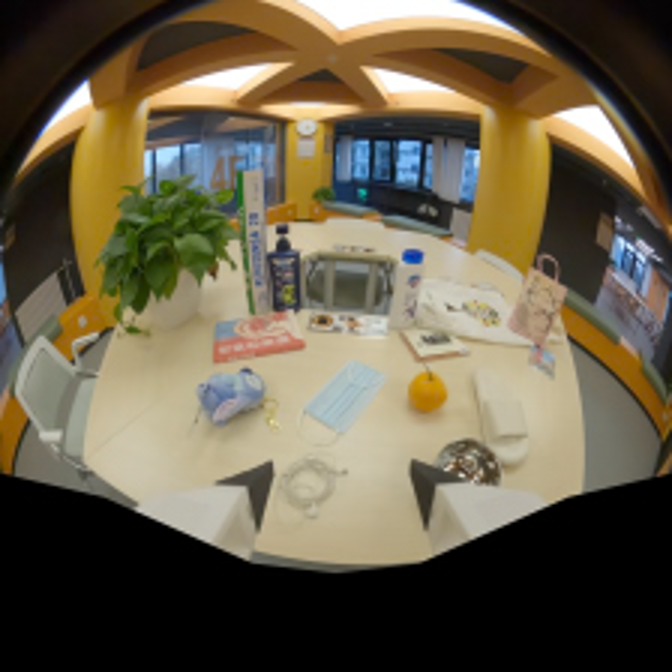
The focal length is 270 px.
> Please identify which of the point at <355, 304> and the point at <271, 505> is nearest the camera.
the point at <271, 505>
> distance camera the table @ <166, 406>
approx. 16.5 inches
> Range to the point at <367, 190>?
approx. 212.9 inches
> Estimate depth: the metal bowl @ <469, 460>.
approx. 11.5 inches
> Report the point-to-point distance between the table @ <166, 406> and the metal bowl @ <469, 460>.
approx. 20.7 inches
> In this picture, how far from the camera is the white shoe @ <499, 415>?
approx. 15.1 inches
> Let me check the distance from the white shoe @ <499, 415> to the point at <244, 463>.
approx. 17.1 inches
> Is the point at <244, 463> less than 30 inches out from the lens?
yes
